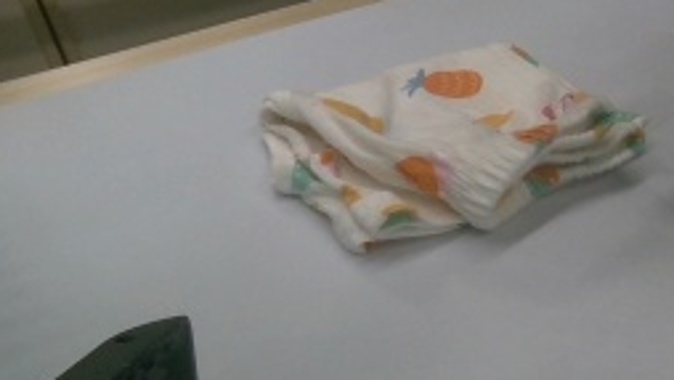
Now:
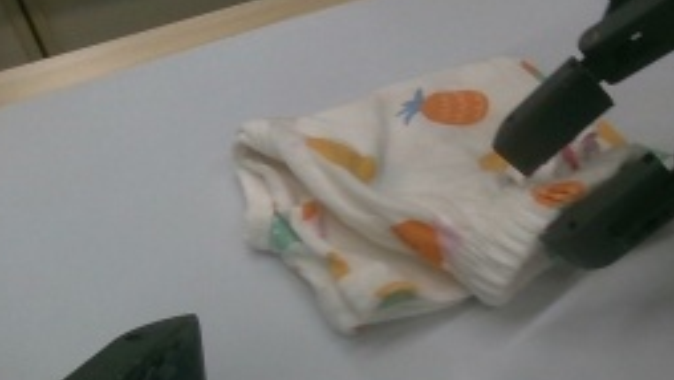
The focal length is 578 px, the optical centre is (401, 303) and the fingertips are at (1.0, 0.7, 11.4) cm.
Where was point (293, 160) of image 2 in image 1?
[312, 116]
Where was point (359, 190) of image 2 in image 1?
[368, 135]
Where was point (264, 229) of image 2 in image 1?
[287, 174]
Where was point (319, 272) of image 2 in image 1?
[334, 203]
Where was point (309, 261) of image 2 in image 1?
[325, 197]
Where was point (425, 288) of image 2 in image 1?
[424, 213]
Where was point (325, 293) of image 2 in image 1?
[339, 219]
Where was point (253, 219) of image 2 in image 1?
[278, 166]
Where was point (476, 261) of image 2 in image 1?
[466, 187]
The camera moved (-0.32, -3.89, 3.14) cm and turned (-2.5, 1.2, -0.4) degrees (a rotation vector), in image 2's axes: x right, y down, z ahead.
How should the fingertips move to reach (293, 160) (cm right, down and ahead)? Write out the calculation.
In image 1: (312, 116)
Lens distortion: small
Without the rotation = (312, 116) rotated by (2.5, -1.2, 0.4) degrees = (300, 86)
Disparity in y = 86 - 160 = -74 px
Pixels from centre = 86 - 303 = -217 px
Depth = (focal length · move down - pixels from centre · move ahead) / disparity = (578 · (-3.89) - (-217) · 3.14) / (-74) = (-2248.42 - (-681.38)) / (-74) = -1567.04 / (-74) = 21.2 cm
Right of the camera = (x - centre x) · depth / focal length = (293 - 401) · 21.2 / 578 = -4.0 cm
Down from the camera = (y - centre y) · depth / focal length = (160 - 303) · 21.2 / 578 = -5.2 cm
Offset = (right, down, depth) - fingertips = (-4.0, -5.2, 21.2) - (1.0, 0.7, 11.4) = (-5.0, -5.9, 9.8) cm
Between the fingers? no
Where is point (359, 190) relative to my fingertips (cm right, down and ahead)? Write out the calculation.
In image 1: (368, 135)
Lens distortion: small
Without the rotation = (368, 135) rotated by (2.5, -1.2, 0.4) degrees = (357, 107)
Disparity in y = 107 - 190 = -83 px
Pixels from centre = 107 - 303 = -196 px
Depth = (focal length · move down - pixels from centre · move ahead) / disparity = (578 · (-3.89) - (-196) · 3.14) / (-83) = (-2248.42 - (-615.44)) / (-83) = -1632.98 / (-83) = 19.7 cm
Right of the camera = (x - centre x) · depth / focal length = (359 - 401) · 19.7 / 578 = -1.4 cm
Down from the camera = (y - centre y) · depth / focal length = (190 - 303) · 19.7 / 578 = -3.9 cm
Offset = (right, down, depth) - fingertips = (-1.4, -3.9, 19.7) - (1.0, 0.7, 11.4) = (-2.4, -4.6, 8.3) cm
Between the fingers? no
